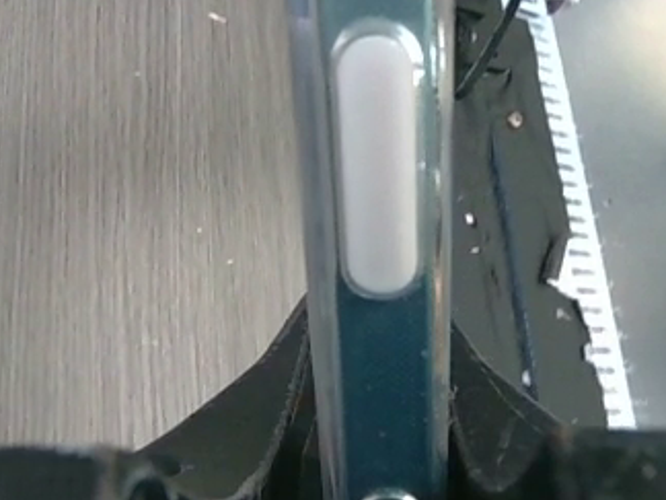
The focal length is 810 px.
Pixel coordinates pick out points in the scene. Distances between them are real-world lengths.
What's the straight distance from the spot at (621, 282) over to the spot at (414, 445)? Roughly 16.5 in.
Depth-wise, the spot at (414, 445) or the spot at (640, 394): which comes first? The spot at (414, 445).
How much farther away does the spot at (621, 282) sit than the spot at (264, 116)? Roughly 2.8 in.
